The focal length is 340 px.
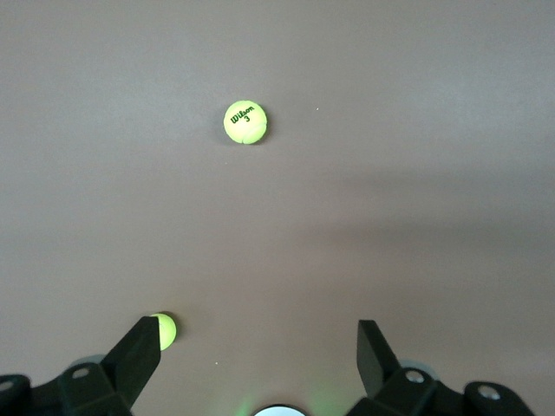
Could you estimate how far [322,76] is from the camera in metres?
0.559

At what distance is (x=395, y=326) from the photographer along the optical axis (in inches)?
25.69

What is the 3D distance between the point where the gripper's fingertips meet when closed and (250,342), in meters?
0.539

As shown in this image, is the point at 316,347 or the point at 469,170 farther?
the point at 316,347

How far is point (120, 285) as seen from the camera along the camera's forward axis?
0.641 meters

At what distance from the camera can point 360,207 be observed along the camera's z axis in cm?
60.5

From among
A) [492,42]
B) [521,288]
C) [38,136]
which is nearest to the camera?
[492,42]

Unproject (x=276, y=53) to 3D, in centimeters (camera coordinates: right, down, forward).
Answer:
(-0.7, -26.2, 55.2)

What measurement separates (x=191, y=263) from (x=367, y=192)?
348 millimetres

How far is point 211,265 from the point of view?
24.82 inches

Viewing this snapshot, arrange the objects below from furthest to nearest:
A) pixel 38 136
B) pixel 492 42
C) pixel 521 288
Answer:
pixel 521 288 > pixel 38 136 > pixel 492 42

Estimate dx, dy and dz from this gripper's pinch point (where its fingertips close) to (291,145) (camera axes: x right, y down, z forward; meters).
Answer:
(0.030, -0.178, 0.420)

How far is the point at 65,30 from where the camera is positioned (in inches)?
21.58

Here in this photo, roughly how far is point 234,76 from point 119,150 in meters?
0.239

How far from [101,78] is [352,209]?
19.15 inches

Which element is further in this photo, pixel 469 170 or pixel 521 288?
pixel 521 288

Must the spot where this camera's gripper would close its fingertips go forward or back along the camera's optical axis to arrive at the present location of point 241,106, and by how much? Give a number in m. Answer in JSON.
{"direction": "forward", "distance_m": 0.357}

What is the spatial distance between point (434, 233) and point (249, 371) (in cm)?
45.1

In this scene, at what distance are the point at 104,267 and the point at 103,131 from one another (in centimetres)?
25.2

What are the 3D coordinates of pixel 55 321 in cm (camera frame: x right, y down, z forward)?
(-44.5, 21.6, 65.8)

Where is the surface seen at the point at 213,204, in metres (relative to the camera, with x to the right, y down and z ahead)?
(-0.120, -0.012, 0.607)

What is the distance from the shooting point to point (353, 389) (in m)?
0.683

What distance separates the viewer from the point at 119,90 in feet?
1.859

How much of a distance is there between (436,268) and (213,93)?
0.512 metres

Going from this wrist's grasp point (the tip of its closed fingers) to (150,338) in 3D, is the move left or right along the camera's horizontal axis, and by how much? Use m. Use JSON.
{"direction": "left", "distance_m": 0.044}

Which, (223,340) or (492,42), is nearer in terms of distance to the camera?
(492,42)

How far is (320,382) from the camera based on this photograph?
0.681 meters
